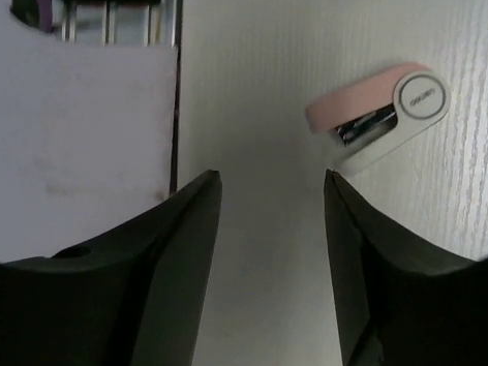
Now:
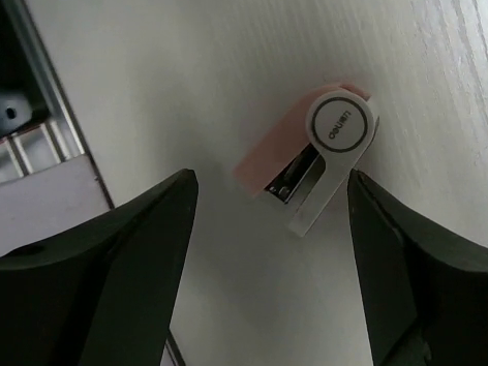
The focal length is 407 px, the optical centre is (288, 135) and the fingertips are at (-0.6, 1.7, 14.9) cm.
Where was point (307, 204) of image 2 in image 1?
[368, 150]
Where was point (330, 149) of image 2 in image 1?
[406, 113]
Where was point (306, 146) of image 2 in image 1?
[387, 104]
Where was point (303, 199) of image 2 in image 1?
[365, 145]
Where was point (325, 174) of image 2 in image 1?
[393, 130]
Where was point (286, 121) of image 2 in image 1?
[379, 79]
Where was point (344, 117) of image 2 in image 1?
[429, 92]
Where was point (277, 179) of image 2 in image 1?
[347, 124]
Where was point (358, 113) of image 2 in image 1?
[440, 93]
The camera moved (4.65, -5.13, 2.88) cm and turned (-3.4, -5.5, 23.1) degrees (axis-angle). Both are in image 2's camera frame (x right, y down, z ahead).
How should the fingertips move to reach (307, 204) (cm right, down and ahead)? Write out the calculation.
Match in image 1: (368, 150)
Lens distortion: small
Corrected for the turn = (368, 150) rotated by (3.4, 5.5, -23.1) degrees = (403, 85)
Disparity in y = 85 − 204 = -119 px
Pixels from centre = 85 − 135 = -50 px
Depth = (focal length × move down − pixels from centre × move ahead) ÷ disparity = (407 × (-5.13) − (-50) × 2.88) ÷ (-119) = (-2087.91 − (-144)) ÷ (-119) = -1943.91 ÷ (-119) = 16.3 cm
Right of the camera = (x − centre x) × depth ÷ focal length = (307 − 288) × 16.3 ÷ 407 = 0.8 cm
Down from the camera = (y − centre y) × depth ÷ focal length = (204 − 135) × 16.3 ÷ 407 = 2.8 cm
From the fingertips = (right, down, depth) − fingertips = (0.8, 2.8, 16.3) − (-0.6, 1.7, 14.9) = (1.4, 1.1, 1.4) cm
Would the fingertips close on that exact spot? no
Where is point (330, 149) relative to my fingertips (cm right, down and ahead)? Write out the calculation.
Match in image 1: (406, 113)
Lens distortion: small
Corrected for the turn = (406, 113) rotated by (3.4, 5.5, -23.1) degrees = (426, 34)
Disparity in y = 34 − 149 = -115 px
Pixels from centre = 34 − 135 = -101 px
Depth = (focal length × move down − pixels from centre × move ahead) ÷ disparity = (407 × (-5.13) − (-101) × 2.88) ÷ (-115) = (-2087.91 − (-290.88)) ÷ (-115) = -1797.03 ÷ (-115) = 15.6 cm
Right of the camera = (x − centre x) × depth ÷ focal length = (330 − 288) × 15.6 ÷ 407 = 1.6 cm
Down from the camera = (y − centre y) × depth ÷ focal length = (149 − 135) × 15.6 ÷ 407 = 0.5 cm
From the fingertips = (right, down, depth) − fingertips = (1.6, 0.5, 15.6) − (-0.6, 1.7, 14.9) = (2.2, -1.2, 0.7) cm
Would the fingertips close on that exact spot? maybe
